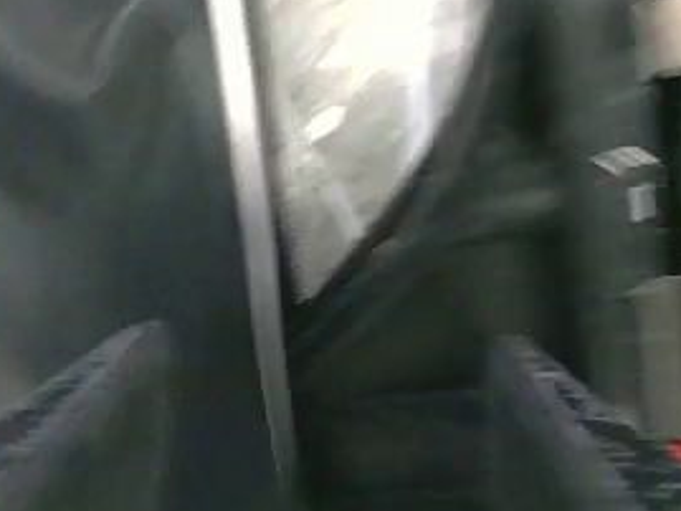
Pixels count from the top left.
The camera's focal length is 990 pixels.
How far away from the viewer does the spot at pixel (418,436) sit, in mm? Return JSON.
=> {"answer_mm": 170}
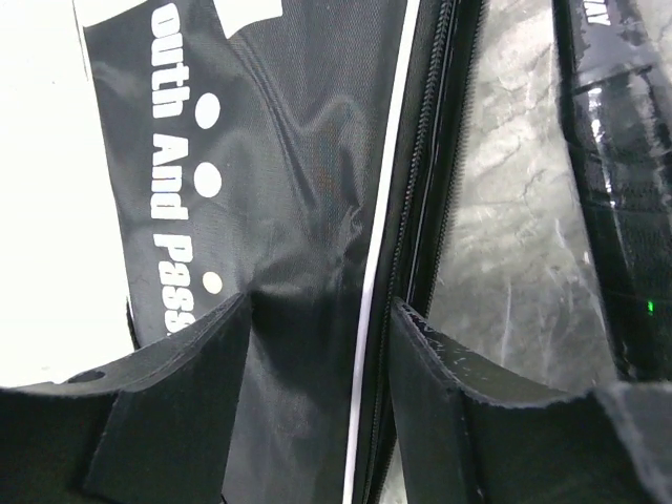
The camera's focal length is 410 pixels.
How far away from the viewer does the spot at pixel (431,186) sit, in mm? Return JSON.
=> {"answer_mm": 131}
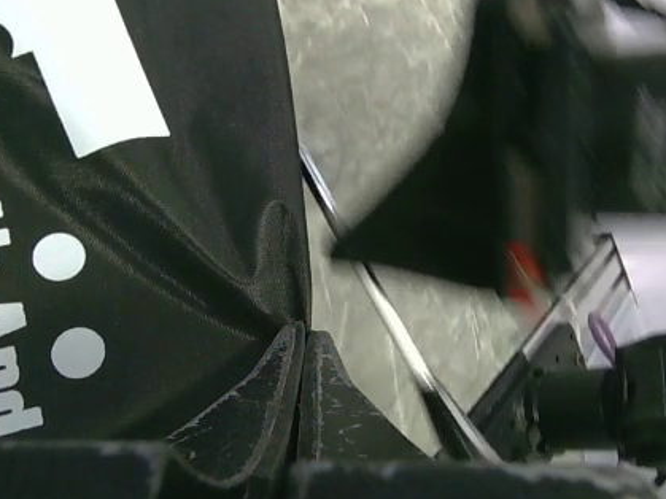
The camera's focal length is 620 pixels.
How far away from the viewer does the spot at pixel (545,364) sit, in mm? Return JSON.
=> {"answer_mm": 515}
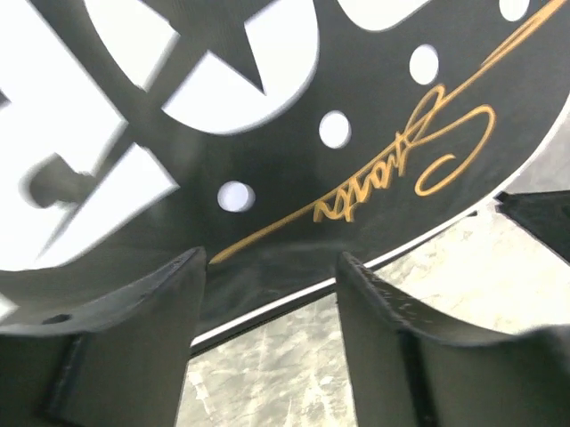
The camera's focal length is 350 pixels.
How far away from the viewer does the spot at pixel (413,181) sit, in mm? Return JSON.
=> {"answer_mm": 204}
